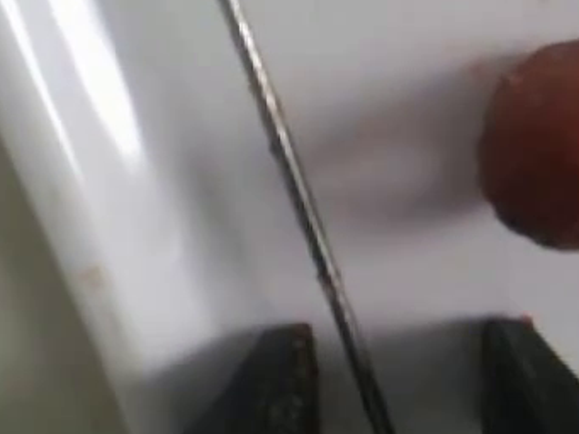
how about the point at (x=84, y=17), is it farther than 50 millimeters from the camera yes
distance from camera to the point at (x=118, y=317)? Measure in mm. About 113 millimeters from the camera.
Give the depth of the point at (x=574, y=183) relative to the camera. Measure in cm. I'd estimate 8.7 centimeters.
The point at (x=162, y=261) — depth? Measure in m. Its depth is about 0.114 meters.
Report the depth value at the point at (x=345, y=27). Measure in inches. About 4.1 inches from the camera.
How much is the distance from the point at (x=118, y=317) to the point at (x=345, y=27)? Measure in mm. Roughly 48 millimeters.
